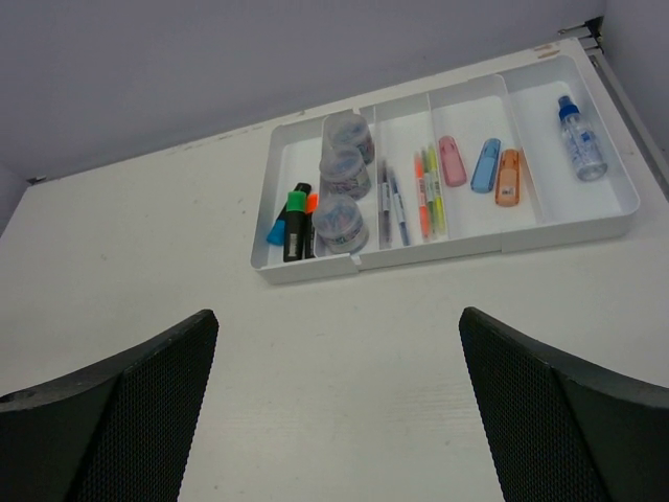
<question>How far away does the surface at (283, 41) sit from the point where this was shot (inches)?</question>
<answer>I'd say 26 inches.</answer>
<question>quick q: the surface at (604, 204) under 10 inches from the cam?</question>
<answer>no</answer>
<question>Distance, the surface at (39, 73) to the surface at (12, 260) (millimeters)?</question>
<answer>About 346 millimeters, straight-line.</answer>
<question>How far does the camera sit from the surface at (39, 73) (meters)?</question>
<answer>0.69 meters from the camera.</answer>
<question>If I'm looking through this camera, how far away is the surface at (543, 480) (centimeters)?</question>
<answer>9 centimeters, roughly.</answer>
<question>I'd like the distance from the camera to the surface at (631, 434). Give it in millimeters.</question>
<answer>It's 62 millimeters away.</answer>
